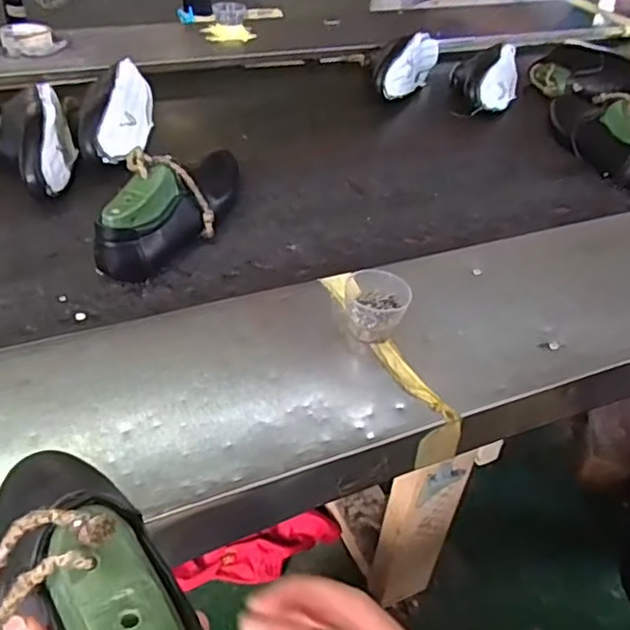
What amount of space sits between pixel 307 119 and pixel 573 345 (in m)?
0.65

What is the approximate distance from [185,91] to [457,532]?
0.97m

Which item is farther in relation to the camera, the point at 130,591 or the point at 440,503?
the point at 440,503

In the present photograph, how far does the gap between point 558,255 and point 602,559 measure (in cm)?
72.0

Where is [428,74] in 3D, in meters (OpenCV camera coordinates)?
(0.227, -0.480, 1.290)

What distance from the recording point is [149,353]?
588mm

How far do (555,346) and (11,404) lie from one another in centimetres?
51.0

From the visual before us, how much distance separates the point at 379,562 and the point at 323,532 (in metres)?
0.15

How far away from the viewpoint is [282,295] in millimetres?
681

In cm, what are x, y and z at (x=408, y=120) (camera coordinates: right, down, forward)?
(16.6, -34.5, 114.4)

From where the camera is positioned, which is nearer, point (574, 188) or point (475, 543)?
point (574, 188)

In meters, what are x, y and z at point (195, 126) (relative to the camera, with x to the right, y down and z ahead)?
(-0.195, -0.307, 1.050)

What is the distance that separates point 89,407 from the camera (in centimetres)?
54.1

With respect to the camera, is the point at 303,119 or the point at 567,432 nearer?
the point at 303,119

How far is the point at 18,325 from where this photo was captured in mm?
671

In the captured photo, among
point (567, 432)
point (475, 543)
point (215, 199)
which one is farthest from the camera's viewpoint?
point (567, 432)

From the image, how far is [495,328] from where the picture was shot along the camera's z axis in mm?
662

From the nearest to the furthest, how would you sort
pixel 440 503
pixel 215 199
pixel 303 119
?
pixel 215 199 → pixel 440 503 → pixel 303 119

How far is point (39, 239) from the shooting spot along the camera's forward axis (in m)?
0.78

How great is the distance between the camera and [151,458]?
0.51m

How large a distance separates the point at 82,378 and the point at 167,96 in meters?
0.72

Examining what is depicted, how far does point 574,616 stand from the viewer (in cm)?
115.9

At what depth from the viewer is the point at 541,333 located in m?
0.66
